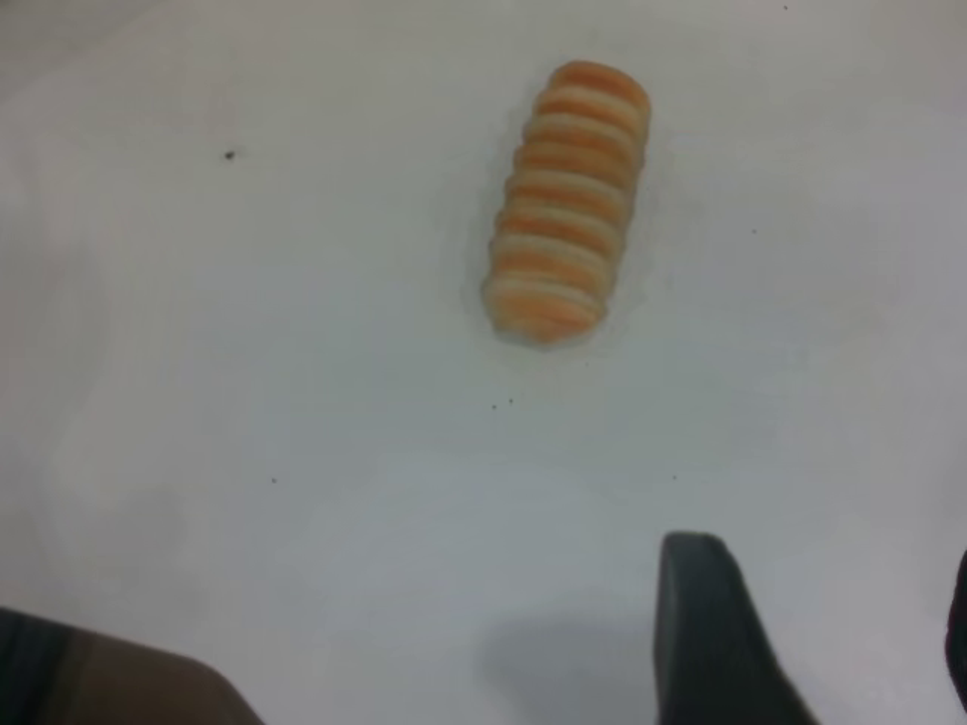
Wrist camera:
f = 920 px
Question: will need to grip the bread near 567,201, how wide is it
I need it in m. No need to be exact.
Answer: It measures about 0.06m.

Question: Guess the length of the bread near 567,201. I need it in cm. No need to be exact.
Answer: I'd say 14cm.

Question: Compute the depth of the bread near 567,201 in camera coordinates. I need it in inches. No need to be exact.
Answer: That's 17in.

